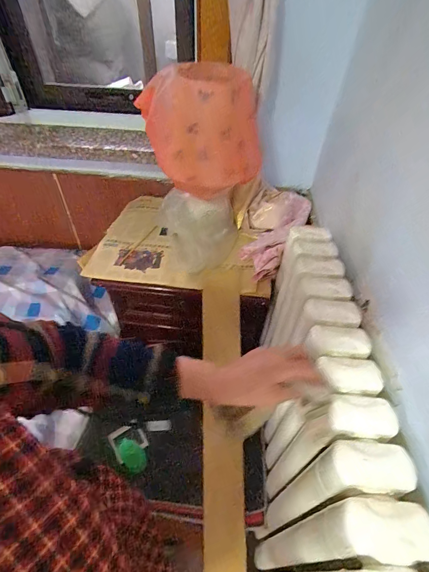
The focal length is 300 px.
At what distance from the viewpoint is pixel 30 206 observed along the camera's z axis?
1.226 metres

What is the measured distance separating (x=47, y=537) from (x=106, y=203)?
47.56 inches

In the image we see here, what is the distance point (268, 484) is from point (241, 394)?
0.495 m

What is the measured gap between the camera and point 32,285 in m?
1.003

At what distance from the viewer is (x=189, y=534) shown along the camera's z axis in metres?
0.760

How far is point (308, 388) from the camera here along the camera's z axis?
0.383m

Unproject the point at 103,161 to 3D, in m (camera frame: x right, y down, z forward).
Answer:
(-0.366, -0.411, 0.993)

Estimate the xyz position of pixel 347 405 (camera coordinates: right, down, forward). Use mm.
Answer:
(179, 160, 403)

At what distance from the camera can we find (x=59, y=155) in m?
0.943

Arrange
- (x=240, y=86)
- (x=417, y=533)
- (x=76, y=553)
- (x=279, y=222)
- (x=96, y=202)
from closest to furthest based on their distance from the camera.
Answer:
(x=76, y=553)
(x=417, y=533)
(x=240, y=86)
(x=279, y=222)
(x=96, y=202)

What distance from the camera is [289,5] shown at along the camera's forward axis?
75.8 cm

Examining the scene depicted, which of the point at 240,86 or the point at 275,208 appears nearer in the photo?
the point at 240,86

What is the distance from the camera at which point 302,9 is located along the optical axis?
0.767m

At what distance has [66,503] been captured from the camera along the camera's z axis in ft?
0.656

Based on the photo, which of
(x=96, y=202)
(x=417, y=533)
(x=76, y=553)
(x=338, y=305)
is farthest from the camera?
(x=96, y=202)

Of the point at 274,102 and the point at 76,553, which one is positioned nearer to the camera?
the point at 76,553

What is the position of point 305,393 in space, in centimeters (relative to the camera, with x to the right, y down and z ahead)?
(11.6, 13.7, 38.4)

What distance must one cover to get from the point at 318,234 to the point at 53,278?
882mm

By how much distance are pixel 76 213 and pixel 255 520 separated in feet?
4.056

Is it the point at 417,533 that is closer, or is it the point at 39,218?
the point at 417,533

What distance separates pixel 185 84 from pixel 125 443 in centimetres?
81.6

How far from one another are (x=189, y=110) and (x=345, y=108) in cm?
47.4

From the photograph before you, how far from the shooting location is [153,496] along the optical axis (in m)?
0.772
